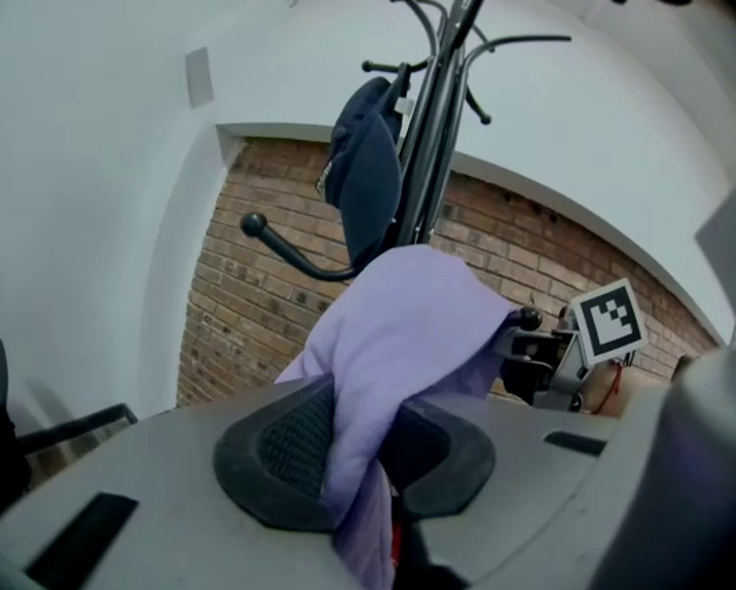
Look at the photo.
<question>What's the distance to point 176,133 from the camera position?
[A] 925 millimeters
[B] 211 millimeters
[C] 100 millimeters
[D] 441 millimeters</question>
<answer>D</answer>
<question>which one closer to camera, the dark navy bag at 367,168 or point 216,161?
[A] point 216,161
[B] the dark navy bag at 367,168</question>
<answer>B</answer>
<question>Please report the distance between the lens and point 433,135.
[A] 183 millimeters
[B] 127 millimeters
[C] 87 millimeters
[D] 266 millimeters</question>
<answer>A</answer>
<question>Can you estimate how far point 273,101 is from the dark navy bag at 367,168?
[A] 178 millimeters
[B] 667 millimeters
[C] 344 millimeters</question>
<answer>B</answer>
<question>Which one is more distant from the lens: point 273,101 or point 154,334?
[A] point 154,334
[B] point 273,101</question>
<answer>A</answer>
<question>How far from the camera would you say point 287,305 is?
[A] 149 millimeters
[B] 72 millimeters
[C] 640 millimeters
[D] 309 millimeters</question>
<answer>C</answer>
